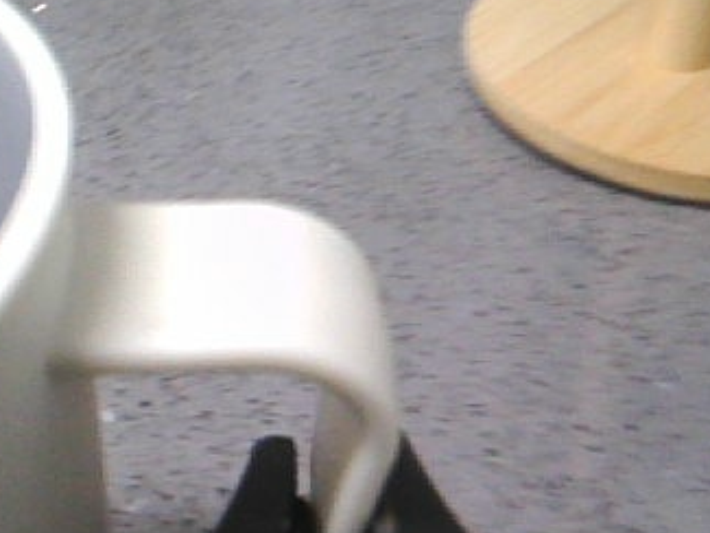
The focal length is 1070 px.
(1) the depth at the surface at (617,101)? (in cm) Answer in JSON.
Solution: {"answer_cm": 31.0}
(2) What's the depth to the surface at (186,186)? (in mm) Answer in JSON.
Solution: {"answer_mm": 286}
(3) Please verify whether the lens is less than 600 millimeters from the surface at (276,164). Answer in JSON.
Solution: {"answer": true}
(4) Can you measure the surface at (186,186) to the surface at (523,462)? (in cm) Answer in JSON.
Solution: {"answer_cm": 11.9}
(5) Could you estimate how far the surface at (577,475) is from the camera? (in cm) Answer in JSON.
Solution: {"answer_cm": 21.7}
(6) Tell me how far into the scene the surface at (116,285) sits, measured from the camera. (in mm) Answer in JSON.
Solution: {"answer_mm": 84}
